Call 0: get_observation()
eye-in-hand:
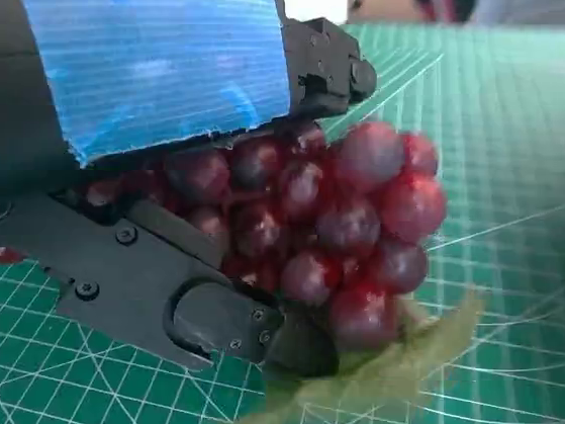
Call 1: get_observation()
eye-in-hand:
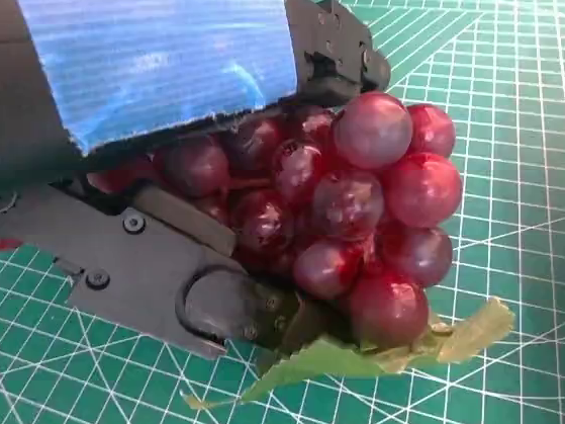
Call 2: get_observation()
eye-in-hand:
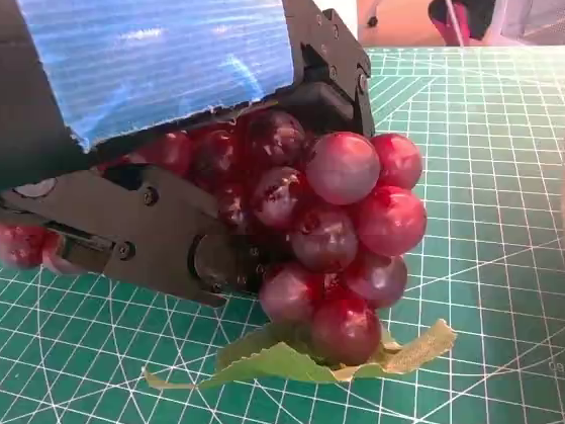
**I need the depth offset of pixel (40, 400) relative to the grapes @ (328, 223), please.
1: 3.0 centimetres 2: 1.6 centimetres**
1

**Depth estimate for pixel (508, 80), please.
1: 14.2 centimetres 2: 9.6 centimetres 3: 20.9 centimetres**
3

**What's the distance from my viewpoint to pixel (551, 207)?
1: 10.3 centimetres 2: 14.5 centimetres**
2

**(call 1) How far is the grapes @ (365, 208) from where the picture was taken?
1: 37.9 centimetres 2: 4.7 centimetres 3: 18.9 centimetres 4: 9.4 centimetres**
4

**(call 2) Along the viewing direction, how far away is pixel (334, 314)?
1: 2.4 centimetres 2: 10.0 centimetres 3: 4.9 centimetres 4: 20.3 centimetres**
2

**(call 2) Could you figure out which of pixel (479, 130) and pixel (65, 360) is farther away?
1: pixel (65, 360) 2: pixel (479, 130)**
2

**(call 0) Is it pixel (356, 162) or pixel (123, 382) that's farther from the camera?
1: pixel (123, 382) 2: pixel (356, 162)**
1

